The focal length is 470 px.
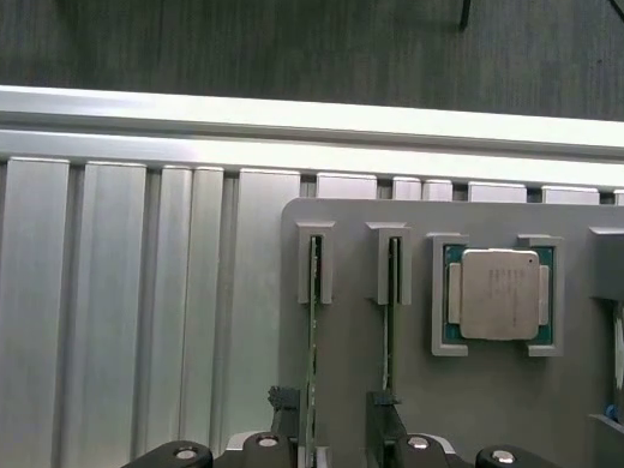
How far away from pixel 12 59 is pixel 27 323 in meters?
1.078

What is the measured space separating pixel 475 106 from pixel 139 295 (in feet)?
3.435

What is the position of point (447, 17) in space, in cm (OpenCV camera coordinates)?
(32.2, -51.7, 111.4)

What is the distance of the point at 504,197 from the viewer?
0.248 metres

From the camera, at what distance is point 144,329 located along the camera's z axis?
241 millimetres

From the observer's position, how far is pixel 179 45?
1.075 metres

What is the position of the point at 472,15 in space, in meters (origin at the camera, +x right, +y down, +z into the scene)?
(0.384, -0.525, 1.118)

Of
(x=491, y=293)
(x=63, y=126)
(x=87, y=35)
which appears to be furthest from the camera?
(x=87, y=35)

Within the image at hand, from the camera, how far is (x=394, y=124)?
0.812 ft

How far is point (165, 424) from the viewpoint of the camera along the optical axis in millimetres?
239

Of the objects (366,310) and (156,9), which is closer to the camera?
(366,310)

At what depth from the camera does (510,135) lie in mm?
250

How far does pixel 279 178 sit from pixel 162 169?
0.061 metres

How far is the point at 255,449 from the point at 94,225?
18.0cm

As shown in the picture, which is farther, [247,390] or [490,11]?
[490,11]

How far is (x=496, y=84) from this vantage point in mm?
1116

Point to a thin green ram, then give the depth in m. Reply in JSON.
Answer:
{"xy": [313, 353], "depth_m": 0.217}

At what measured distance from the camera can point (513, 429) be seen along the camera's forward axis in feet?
0.783
